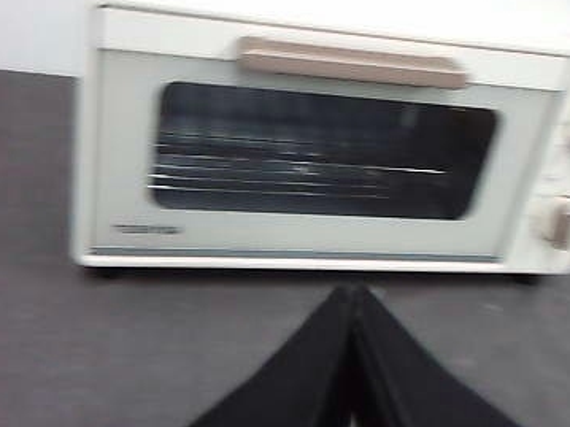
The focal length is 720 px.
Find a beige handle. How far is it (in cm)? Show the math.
Position in the image: (262, 53)
Endpoints: (239, 52), (466, 77)
Span in pixels = sqrt((466 - 239)**2 + (77 - 52)**2) = 228 px
Real span ~ 13.1 cm
Distance from the camera = focal length * real span / span in pixels = 720 * 13.1 / 228 = 41.4 cm
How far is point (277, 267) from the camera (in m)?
0.493
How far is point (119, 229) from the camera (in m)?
0.455
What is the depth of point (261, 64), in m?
0.388
